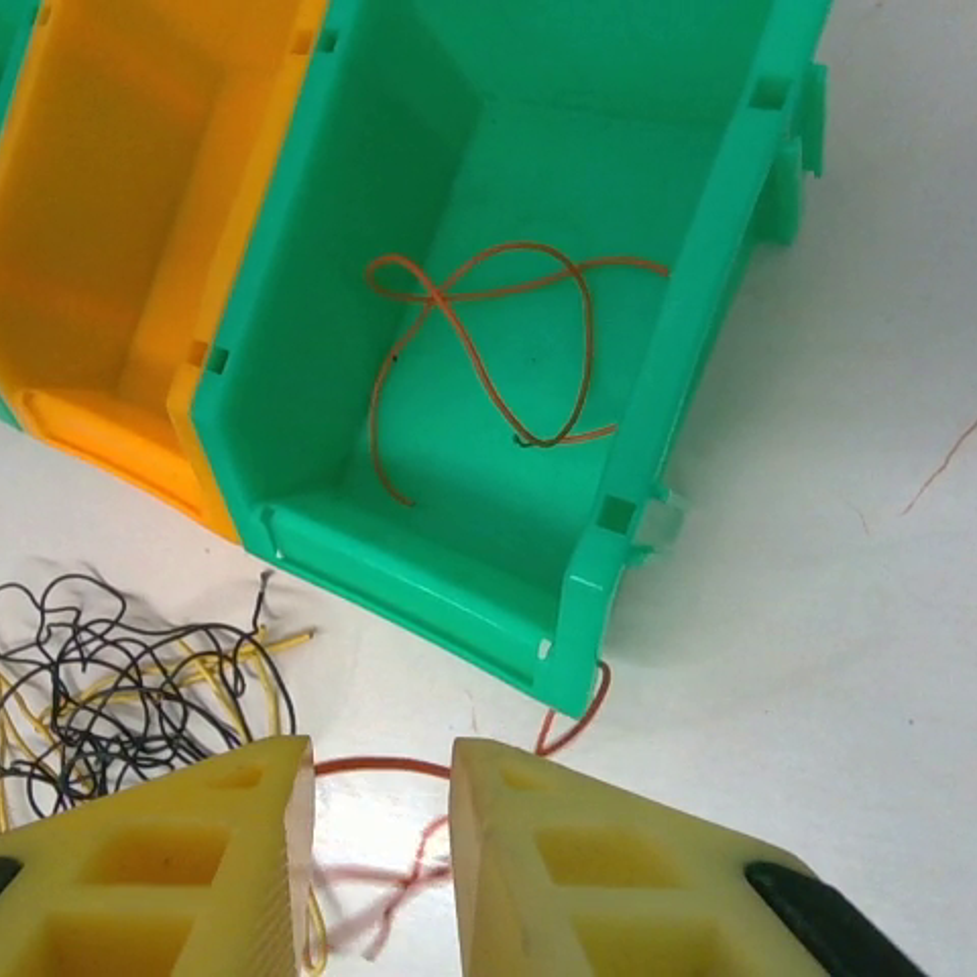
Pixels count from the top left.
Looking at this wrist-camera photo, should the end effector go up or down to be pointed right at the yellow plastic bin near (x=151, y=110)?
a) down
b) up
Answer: b) up
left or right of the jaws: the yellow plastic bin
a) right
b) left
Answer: b) left
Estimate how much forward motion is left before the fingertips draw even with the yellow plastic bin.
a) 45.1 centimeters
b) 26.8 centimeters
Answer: b) 26.8 centimeters
